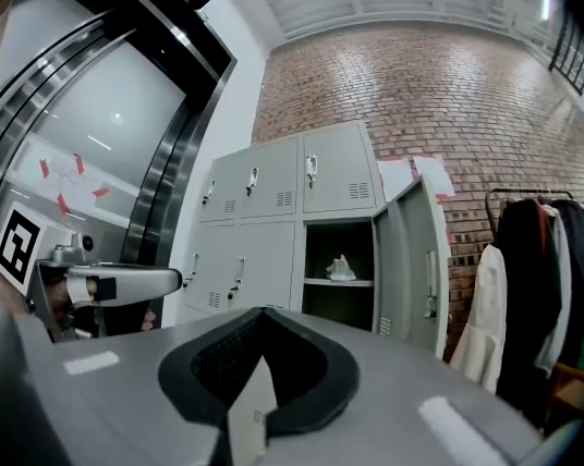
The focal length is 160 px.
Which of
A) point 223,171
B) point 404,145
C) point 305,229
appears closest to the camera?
point 305,229

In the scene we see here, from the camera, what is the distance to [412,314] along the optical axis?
31.6 centimetres

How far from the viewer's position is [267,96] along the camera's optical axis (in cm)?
162.3

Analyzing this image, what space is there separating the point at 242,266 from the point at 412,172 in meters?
1.14

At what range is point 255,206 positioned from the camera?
70.9 cm

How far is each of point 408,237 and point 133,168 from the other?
1.25 metres

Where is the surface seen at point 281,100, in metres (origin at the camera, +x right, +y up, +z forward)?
(-0.075, 1.448, 1.506)

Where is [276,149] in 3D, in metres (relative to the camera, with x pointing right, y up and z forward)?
(-0.072, 0.419, 0.768)

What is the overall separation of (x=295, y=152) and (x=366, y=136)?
0.32 meters

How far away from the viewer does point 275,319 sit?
0.09 m

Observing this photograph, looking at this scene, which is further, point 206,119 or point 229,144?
point 229,144

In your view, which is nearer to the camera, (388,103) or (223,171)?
(223,171)

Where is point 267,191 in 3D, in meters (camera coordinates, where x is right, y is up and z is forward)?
(-0.107, 0.187, 0.711)

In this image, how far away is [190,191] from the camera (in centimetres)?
80.5

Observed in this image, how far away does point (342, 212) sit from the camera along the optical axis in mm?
579

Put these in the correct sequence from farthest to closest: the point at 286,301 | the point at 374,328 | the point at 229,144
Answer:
the point at 229,144 > the point at 286,301 > the point at 374,328

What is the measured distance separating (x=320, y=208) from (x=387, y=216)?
9.23 inches

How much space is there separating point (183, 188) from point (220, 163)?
27.6 centimetres

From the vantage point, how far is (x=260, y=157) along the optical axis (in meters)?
0.79

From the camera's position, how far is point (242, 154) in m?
0.85

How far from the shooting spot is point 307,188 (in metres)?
0.65

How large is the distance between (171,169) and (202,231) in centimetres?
43.4

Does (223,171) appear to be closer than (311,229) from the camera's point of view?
No
